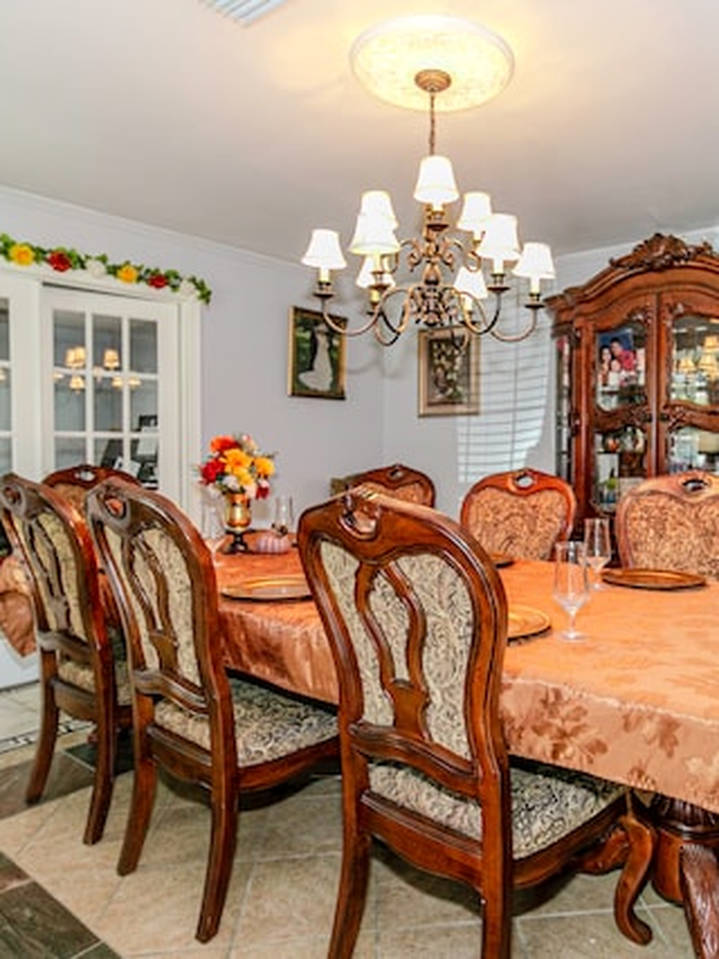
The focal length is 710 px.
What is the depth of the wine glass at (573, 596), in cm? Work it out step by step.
Edge pixels: (571, 539), (571, 640)
Real size ≈ 20.8 cm
Size in pixels = 640 - 539 = 101 px
Depth = focal length * real size / size in pixels = 710 * 20.8 / 101 = 146.2 cm
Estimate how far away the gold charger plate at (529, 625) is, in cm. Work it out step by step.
Edge pixels: (507, 623), (552, 623)
Real size ≈ 9.9 cm
Size in pixels = 552 - 507 = 45 px
Depth = focal length * real size / size in pixels = 710 * 9.9 / 45 = 156.2 cm
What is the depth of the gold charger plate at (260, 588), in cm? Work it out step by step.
Edge pixels: (219, 594), (309, 587)
Real size ≈ 24.2 cm
Size in pixels = sqrt((309 - 219)^2 + (594 - 587)^2) = 90 px
Depth = focal length * real size / size in pixels = 710 * 24.2 / 90 = 190.9 cm
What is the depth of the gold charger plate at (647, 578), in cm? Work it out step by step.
Edge pixels: (601, 575), (707, 583)
Real size ≈ 30.8 cm
Size in pixels = sqrt((707 - 601)^2 + (583 - 575)^2) = 106 px
Depth = focal length * real size / size in pixels = 710 * 30.8 / 106 = 206.3 cm
